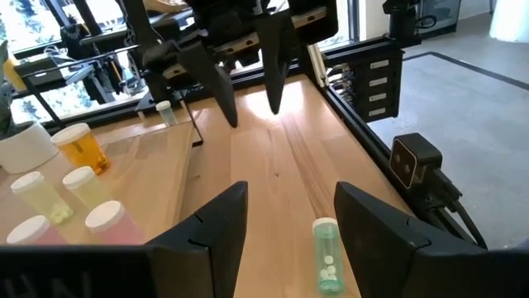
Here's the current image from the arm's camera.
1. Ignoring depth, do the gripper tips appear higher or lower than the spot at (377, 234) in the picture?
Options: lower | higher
higher
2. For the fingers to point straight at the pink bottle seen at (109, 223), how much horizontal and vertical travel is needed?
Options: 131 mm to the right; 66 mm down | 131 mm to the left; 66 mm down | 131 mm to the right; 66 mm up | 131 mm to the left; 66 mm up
131 mm to the left; 66 mm down
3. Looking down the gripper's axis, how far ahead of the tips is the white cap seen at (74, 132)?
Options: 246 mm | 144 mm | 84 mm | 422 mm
246 mm
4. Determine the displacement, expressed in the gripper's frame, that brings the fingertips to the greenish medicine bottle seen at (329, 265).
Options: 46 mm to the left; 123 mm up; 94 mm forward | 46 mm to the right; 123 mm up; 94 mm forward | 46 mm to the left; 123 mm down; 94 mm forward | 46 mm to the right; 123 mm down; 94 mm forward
46 mm to the right; 123 mm down; 94 mm forward
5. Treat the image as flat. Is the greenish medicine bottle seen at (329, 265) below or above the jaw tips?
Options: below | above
below
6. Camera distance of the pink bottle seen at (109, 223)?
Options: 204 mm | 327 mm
204 mm
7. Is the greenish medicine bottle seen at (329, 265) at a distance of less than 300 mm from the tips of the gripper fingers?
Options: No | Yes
Yes
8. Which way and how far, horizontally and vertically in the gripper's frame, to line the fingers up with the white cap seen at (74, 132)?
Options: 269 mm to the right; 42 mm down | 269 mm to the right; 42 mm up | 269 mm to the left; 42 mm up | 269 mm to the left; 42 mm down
269 mm to the left; 42 mm down
